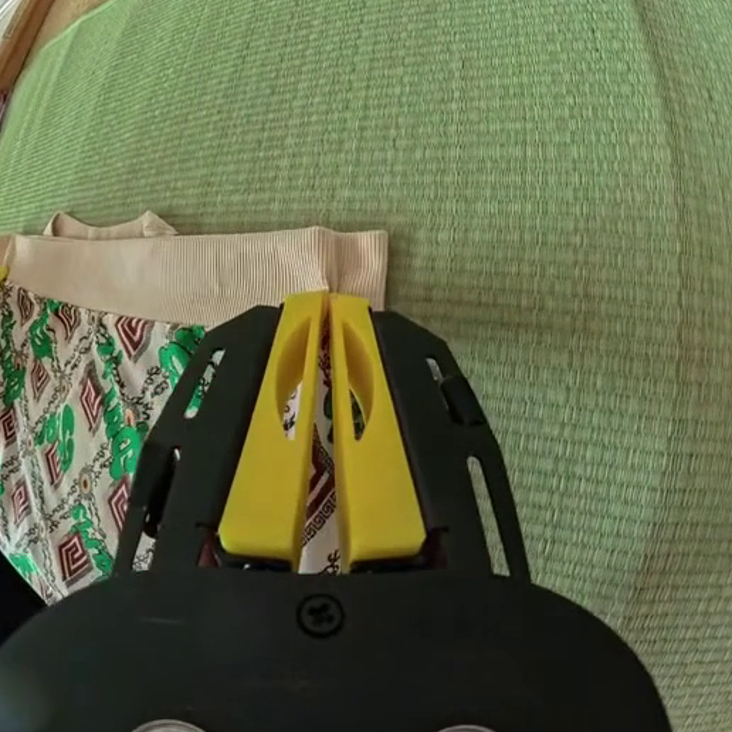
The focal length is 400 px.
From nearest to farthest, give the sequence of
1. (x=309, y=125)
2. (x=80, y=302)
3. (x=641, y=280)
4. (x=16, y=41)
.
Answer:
(x=641, y=280) < (x=309, y=125) < (x=80, y=302) < (x=16, y=41)

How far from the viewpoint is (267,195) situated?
22.7 cm

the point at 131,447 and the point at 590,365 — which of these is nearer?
the point at 590,365

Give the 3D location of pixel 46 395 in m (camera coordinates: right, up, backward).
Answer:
(-0.305, -0.038, -0.309)

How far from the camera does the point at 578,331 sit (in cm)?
16.6

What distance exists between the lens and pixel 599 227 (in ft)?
0.53

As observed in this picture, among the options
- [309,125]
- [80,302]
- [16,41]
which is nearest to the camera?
[309,125]

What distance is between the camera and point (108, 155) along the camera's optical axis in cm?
29.3

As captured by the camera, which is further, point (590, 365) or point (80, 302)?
point (80, 302)

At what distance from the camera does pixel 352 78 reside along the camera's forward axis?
0.21 metres

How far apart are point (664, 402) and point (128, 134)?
43.8 centimetres

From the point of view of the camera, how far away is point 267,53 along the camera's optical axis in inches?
9.18

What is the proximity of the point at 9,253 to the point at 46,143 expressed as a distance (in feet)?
0.49

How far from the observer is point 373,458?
78 millimetres

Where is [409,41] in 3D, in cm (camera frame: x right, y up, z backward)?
(3.2, 19.9, -19.6)

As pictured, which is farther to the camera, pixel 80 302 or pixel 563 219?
pixel 80 302

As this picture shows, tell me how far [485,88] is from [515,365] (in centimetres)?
14.9

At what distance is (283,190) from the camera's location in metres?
0.22

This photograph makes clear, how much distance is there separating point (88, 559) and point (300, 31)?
453 millimetres

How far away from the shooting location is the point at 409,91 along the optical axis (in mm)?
196

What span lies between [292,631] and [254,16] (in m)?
0.38

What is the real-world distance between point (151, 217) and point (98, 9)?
0.46 metres

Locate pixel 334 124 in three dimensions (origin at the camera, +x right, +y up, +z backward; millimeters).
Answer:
(-17, 145, -212)
